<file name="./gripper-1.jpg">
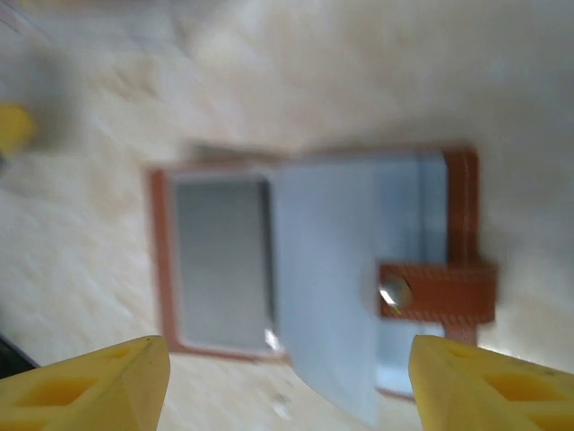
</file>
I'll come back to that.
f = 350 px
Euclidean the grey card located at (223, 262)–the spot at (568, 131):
5.9 inches
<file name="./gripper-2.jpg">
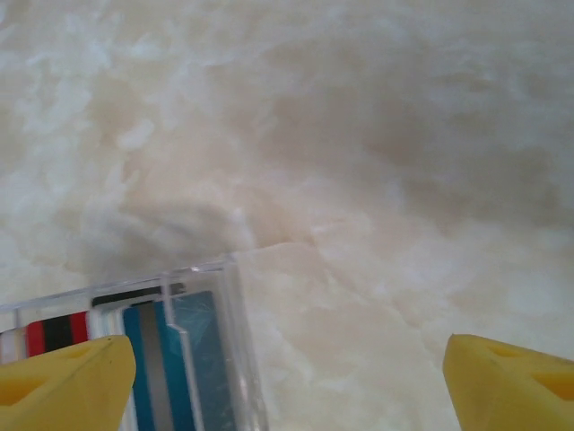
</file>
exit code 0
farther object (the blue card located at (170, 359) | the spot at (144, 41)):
The spot at (144, 41)
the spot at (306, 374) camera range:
7.3 inches
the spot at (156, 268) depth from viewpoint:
8.2 inches
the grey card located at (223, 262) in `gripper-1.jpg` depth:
7.1 inches
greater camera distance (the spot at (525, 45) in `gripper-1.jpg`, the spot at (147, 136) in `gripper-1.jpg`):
The spot at (147, 136) in `gripper-1.jpg`
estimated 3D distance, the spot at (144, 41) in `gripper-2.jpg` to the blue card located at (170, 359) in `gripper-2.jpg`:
7.7 inches
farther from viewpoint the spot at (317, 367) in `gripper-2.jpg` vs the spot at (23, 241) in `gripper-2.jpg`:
The spot at (23, 241) in `gripper-2.jpg`
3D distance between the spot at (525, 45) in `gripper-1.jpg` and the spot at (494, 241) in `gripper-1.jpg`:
2.6 inches
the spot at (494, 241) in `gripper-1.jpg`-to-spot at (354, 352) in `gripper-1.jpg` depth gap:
1.1 inches
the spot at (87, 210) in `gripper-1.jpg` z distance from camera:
11.0 inches
